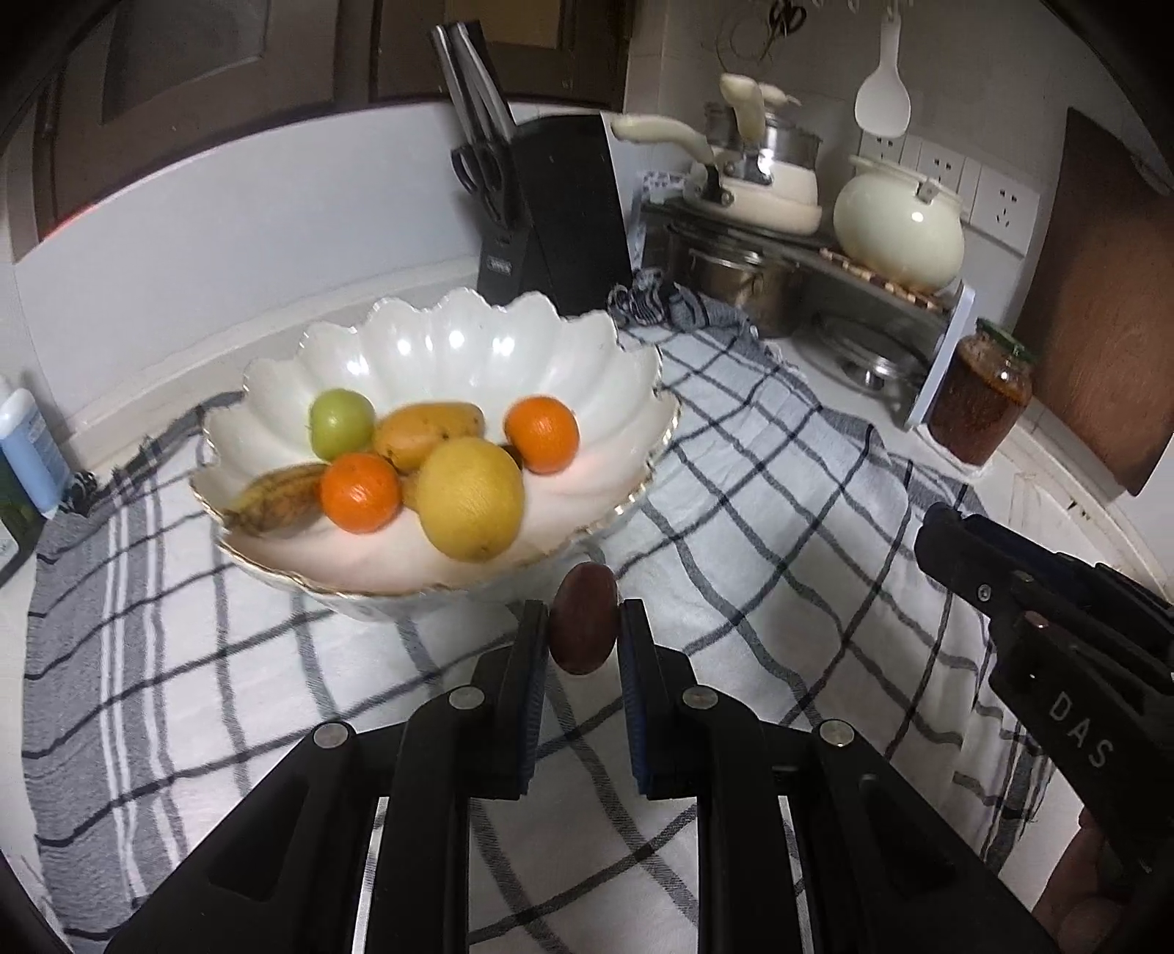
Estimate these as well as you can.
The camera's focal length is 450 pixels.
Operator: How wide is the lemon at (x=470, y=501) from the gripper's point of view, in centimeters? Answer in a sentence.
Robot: For the lemon at (x=470, y=501), the width is 5.2 centimeters.
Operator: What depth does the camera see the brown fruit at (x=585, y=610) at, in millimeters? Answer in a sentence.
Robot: Measured from the camera, the brown fruit at (x=585, y=610) is 116 millimeters away.
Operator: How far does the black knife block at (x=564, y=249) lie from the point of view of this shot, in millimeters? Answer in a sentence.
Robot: Seen from the camera, the black knife block at (x=564, y=249) lies at a depth of 393 millimeters.
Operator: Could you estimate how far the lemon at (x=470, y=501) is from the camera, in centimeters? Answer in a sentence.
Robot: In camera coordinates, the lemon at (x=470, y=501) has a depth of 19.6 centimeters.
